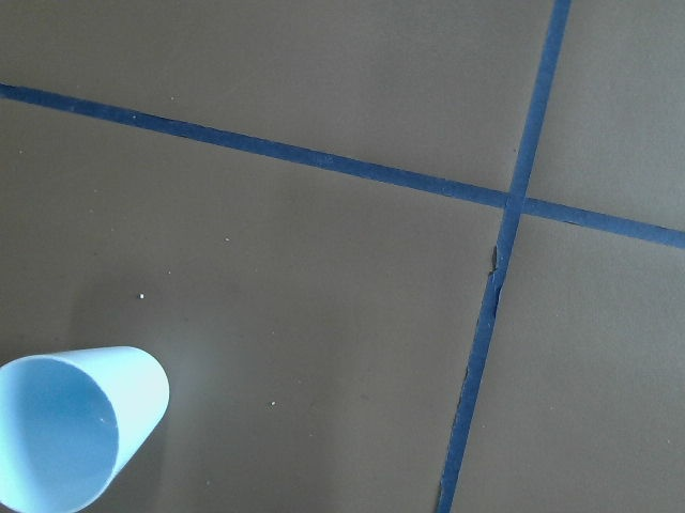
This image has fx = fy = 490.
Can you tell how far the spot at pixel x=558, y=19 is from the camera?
0.301 metres
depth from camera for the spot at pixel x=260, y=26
0.310 metres
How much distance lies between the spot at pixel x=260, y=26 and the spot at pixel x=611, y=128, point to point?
0.225 metres
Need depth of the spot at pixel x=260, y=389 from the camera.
0.311 metres
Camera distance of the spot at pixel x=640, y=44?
0.298 metres
